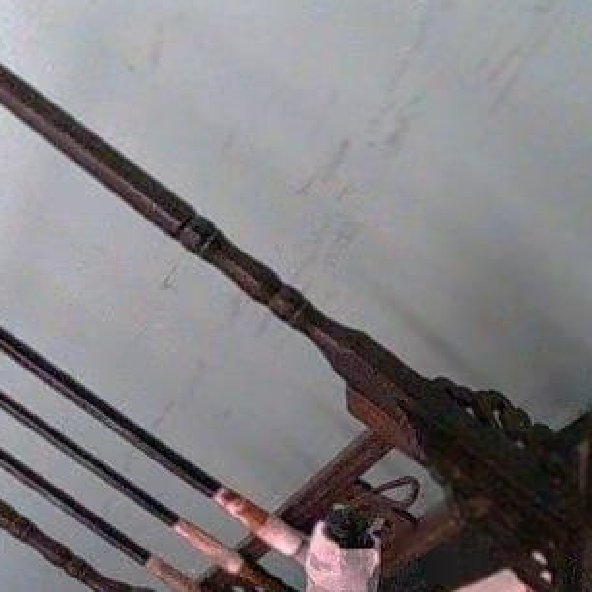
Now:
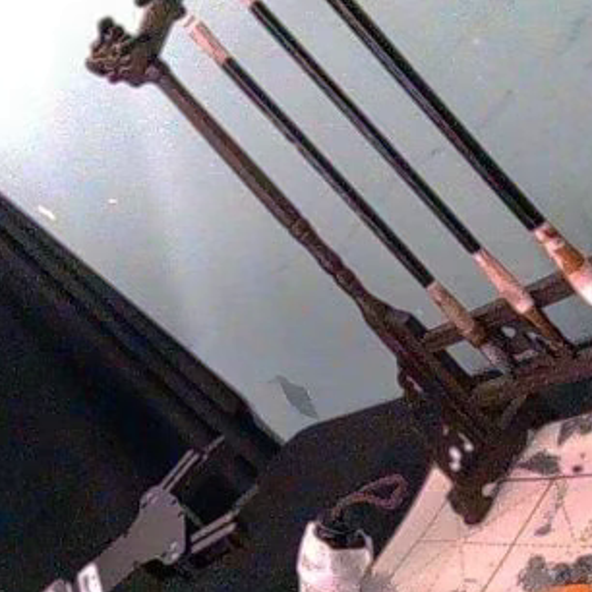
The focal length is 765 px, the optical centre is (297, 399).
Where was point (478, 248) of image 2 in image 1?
[177, 520]
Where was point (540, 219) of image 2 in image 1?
[216, 485]
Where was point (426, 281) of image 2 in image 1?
[143, 558]
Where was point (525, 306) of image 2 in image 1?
[236, 566]
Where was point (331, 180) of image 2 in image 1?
[27, 480]
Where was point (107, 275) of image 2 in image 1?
out of view
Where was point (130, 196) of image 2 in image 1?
out of view
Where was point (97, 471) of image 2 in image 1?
out of view
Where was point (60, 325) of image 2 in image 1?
out of view
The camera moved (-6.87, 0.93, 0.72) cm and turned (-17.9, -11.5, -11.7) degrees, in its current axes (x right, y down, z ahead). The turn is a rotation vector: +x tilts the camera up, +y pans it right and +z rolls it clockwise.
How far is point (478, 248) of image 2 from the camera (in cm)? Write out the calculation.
Match in image 1: (177, 520)
Lens distortion: small
Corrected for the turn = (177, 520) rotated by (17.9, 11.5, 11.7) degrees = (334, 269)
Disparity in x = 334 - 478 = -144 px
Pixels from centre = 334 - 297 = 37 px
Depth = (focal length * move right - pixels from centre * move ahead) / disparity = (765 * (-6.87) - 37 * 0.72) / (-144) = (-5255.55 - 26.64) / (-144) = -5282.19 / (-144) = 36.7 cm
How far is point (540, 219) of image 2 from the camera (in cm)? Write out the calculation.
Match in image 1: (216, 485)
Lens distortion: small
Corrected for the turn = (216, 485) rotated by (17.9, 11.5, 11.7) degrees = (379, 242)
Disparity in x = 379 - 540 = -161 px
Pixels from centre = 379 - 297 = 82 px
Depth = (focal length * move right - pixels from centre * move ahead) / disparity = (765 * (-6.87) - 82 * 0.72) / (-161) = (-5255.55 - 59.04) / (-161) = -5314.59 / (-161) = 33.0 cm
